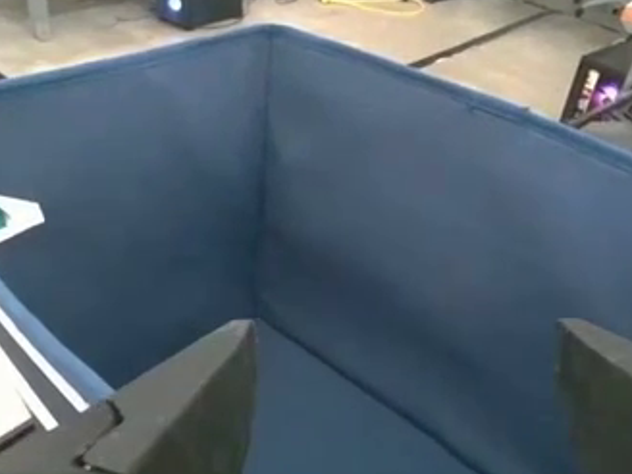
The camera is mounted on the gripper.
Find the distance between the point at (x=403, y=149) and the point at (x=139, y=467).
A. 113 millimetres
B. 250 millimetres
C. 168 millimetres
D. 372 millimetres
D
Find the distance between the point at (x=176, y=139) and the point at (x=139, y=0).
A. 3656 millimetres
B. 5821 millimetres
A
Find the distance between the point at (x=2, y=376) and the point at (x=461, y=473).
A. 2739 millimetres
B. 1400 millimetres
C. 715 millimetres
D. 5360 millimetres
B
